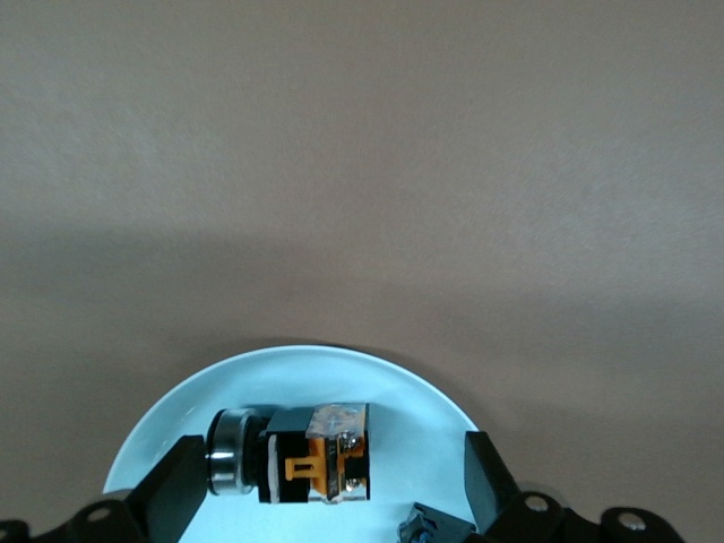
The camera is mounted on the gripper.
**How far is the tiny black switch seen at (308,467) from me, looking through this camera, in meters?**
0.176

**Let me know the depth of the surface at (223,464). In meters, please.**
0.179

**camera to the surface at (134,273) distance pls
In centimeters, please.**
20.2

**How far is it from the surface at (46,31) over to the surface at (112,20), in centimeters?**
2.9

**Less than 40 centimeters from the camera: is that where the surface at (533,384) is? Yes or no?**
Yes.

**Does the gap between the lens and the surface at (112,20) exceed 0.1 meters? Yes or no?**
Yes.

